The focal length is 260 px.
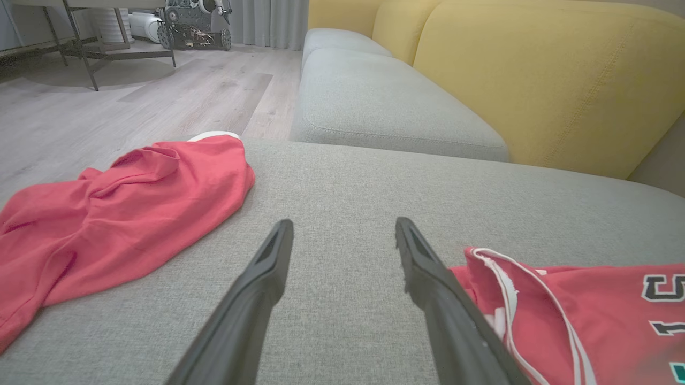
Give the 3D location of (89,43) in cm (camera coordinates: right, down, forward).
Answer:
(-239.2, -151.6, 229.8)

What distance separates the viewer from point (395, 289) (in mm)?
217

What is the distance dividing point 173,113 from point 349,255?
1499 millimetres

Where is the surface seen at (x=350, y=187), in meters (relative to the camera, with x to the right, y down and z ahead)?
(0.009, -0.021, 0.325)

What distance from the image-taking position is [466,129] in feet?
2.18

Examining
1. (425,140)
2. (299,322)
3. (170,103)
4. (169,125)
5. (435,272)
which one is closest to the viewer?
(435,272)

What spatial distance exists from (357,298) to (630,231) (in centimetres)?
38.4

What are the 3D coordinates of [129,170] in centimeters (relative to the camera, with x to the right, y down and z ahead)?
(-18.5, -2.9, 22.0)

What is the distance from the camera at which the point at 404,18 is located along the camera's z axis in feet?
5.34

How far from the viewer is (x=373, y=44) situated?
75.00 inches

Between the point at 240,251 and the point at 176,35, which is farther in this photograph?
the point at 176,35

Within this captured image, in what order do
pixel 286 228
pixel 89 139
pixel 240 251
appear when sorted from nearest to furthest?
pixel 286 228 < pixel 240 251 < pixel 89 139

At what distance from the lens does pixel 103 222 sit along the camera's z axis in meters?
0.19

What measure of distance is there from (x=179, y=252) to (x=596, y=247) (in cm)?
43.4

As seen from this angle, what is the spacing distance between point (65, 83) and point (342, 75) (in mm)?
1836

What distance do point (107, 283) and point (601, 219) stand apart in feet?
1.79

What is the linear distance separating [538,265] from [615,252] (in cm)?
12.3

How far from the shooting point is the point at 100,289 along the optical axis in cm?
18.7

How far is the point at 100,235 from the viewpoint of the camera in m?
0.19

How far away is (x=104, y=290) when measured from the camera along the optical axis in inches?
7.47

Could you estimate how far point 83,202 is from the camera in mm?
211

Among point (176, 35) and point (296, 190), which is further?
point (176, 35)

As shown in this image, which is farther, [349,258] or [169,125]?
[169,125]
